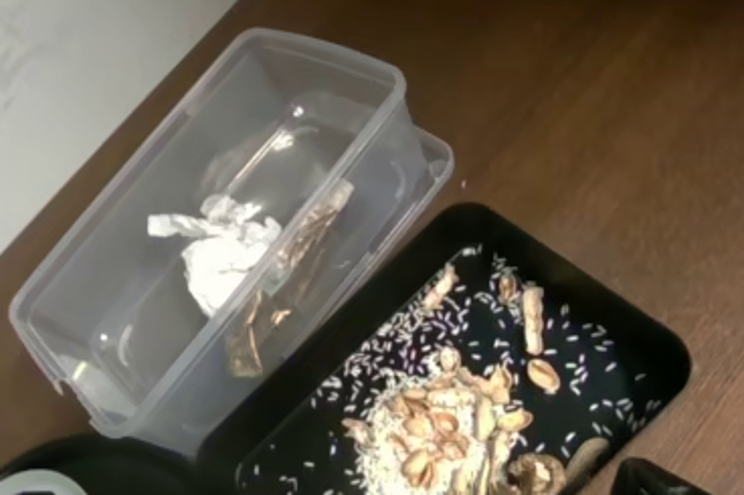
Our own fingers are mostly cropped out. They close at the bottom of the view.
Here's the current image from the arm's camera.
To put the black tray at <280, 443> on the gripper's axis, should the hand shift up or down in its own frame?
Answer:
Down.
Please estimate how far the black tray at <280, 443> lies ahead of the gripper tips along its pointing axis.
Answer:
296 millimeters forward.
